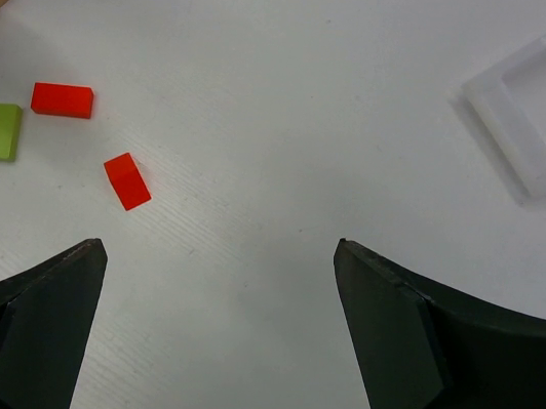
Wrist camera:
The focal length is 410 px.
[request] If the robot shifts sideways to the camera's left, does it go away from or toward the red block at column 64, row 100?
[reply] toward
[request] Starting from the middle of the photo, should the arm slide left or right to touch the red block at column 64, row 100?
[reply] left
